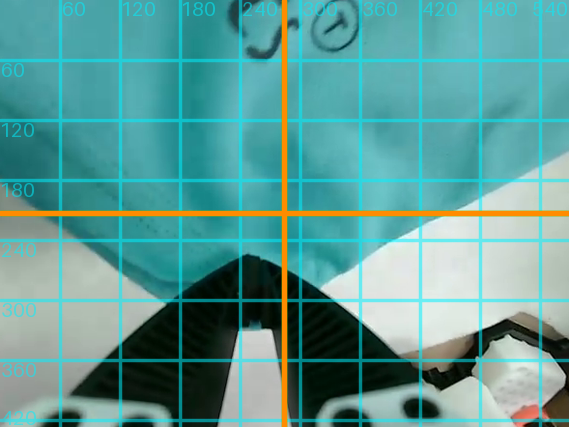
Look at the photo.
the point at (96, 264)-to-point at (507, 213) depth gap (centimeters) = 2.5
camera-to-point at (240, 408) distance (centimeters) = 21.0
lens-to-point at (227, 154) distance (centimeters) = 12.2
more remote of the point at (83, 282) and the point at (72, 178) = point at (83, 282)
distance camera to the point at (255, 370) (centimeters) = 19.3
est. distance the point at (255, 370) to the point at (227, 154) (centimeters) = 11.1
